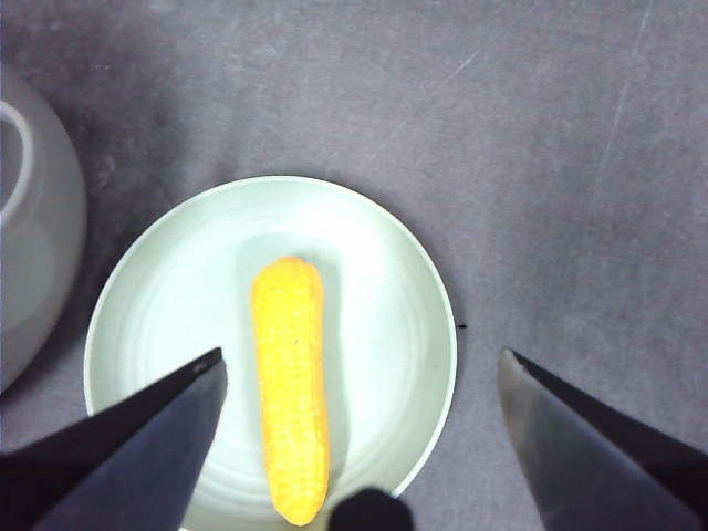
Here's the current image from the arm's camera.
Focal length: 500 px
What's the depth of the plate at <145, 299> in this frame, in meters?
approximately 0.296 m
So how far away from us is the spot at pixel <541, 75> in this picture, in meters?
approximately 0.345 m
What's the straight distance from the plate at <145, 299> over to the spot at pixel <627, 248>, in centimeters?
approximately 29.4 cm
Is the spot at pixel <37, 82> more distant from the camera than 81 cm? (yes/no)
no
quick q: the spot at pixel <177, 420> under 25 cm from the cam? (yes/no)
yes
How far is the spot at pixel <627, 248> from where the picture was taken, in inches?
approximately 12.2 in
